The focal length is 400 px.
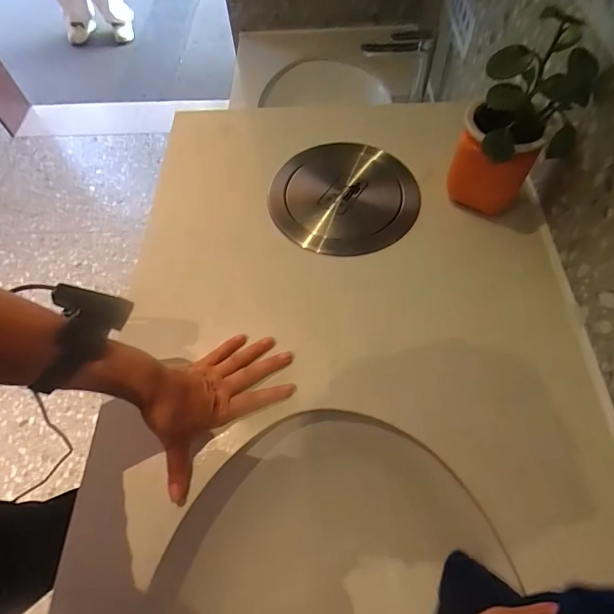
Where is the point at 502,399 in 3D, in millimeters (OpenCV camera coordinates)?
(225, 107, 461)

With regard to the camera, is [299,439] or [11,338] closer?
[11,338]

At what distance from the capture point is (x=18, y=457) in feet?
3.84

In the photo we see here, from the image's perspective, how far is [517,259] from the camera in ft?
1.83

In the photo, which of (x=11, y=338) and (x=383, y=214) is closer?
(x=11, y=338)

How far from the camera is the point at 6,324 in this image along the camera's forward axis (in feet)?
1.05

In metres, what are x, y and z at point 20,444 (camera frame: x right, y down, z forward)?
(-0.849, 0.408, 1.187)

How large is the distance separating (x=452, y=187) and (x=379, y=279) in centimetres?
16.7

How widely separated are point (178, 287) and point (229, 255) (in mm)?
190

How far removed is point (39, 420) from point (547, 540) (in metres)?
1.33

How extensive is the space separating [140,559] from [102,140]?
1.84 m

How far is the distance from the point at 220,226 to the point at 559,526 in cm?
87.9

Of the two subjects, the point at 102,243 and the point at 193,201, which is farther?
the point at 102,243

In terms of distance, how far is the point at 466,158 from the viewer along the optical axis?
0.54 meters

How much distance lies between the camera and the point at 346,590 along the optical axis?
516 millimetres

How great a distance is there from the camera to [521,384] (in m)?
0.47

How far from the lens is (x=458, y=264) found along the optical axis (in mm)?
569

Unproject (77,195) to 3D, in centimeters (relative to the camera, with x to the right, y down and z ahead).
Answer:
(-93.9, -45.8, 164.2)

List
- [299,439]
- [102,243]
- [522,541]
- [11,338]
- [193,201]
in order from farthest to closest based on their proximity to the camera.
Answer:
[102,243], [193,201], [299,439], [522,541], [11,338]

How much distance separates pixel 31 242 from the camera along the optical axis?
156.6 cm

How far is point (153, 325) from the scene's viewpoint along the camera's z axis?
543 mm

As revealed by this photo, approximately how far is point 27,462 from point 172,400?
1.07m

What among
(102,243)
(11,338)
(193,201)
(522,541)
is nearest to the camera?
(11,338)
